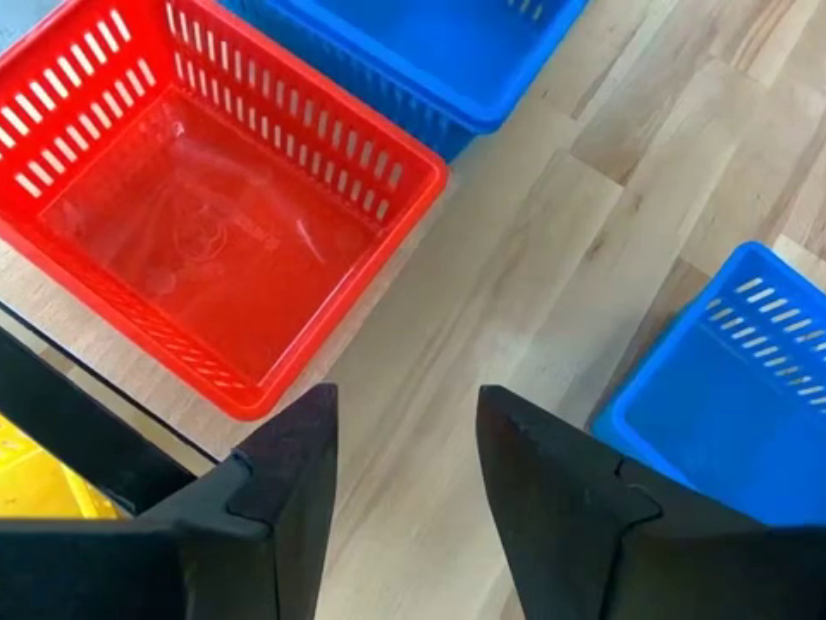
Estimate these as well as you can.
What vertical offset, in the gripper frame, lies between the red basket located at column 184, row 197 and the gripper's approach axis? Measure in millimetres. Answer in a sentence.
Seen from the wrist camera, the red basket located at column 184, row 197 sits off the gripper axis vertically, at 20 mm up.
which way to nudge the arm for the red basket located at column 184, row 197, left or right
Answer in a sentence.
In this image, the red basket located at column 184, row 197 sits on the gripper's left.
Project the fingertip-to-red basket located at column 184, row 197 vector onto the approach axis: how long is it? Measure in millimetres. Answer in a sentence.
Along the gripper's pointing direction, the red basket located at column 184, row 197 lies ahead of the fingertips by 159 mm.
